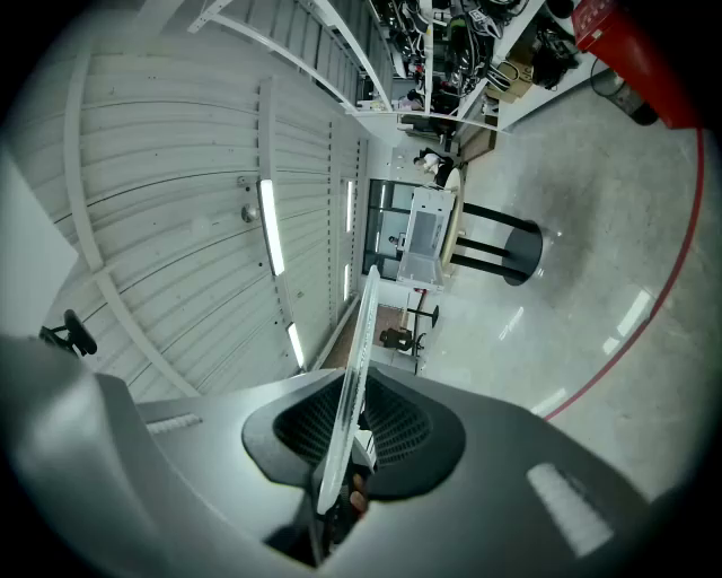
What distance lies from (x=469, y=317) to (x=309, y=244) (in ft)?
10.71

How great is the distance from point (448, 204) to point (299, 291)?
10.970 feet

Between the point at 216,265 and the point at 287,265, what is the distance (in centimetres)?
140.4

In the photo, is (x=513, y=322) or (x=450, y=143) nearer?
(x=513, y=322)

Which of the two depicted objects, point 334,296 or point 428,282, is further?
point 334,296

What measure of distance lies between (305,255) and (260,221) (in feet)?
4.63

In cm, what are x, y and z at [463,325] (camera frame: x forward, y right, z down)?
(225.0, 156.9, 58.8)

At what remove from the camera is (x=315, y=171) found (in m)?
2.97

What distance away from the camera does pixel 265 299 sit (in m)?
2.68

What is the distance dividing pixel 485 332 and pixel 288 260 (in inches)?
126.24

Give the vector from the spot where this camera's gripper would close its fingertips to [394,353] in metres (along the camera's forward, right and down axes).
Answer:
(4.518, 1.076, 1.893)

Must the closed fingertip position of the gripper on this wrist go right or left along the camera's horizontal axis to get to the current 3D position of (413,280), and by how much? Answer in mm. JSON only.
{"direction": "right", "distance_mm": 304}

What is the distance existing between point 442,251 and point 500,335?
1.04 m

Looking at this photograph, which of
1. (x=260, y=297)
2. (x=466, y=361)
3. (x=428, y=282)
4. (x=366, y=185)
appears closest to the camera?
(x=428, y=282)

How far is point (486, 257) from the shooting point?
1928mm

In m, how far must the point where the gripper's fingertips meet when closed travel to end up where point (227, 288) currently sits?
2.47

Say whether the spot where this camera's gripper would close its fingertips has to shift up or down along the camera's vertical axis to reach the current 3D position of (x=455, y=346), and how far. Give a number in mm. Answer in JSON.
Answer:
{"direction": "down", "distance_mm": 864}

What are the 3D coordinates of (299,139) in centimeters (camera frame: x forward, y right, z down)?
(227.0, -96.4, -246.8)

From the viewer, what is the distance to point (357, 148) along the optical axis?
4.37 metres

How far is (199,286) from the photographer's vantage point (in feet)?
4.98

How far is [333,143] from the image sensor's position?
3141 mm

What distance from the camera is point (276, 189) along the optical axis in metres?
2.26

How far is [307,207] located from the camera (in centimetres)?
312.1

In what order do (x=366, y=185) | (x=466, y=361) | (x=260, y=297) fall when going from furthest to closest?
1. (x=366, y=185)
2. (x=260, y=297)
3. (x=466, y=361)

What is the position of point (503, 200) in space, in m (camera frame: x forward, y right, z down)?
(1.545, 1.762, -1.028)

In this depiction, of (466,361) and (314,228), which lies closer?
(466,361)

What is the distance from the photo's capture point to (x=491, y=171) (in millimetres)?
1887
